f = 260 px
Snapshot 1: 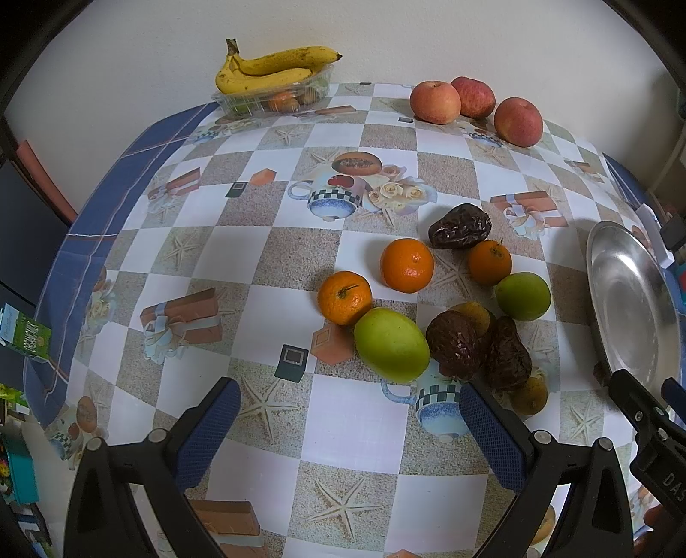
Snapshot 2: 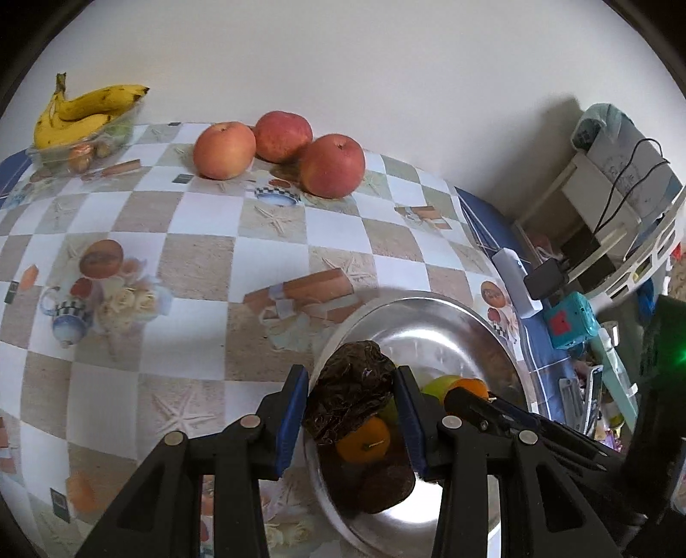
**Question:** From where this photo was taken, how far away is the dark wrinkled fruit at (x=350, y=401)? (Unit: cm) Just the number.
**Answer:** 12.5

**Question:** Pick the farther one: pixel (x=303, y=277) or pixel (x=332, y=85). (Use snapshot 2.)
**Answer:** pixel (x=332, y=85)

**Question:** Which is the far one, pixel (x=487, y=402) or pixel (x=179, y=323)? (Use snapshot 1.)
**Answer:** pixel (x=179, y=323)

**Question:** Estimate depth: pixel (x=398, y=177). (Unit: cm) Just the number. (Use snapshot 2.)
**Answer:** 38.6

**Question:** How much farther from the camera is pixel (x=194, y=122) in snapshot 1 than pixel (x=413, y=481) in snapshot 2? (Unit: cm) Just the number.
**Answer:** 22.2

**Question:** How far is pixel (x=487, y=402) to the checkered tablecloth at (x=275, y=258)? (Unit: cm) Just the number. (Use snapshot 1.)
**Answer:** 19.1

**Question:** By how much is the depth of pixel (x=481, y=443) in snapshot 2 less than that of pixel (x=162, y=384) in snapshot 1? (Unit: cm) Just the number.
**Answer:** 11.3

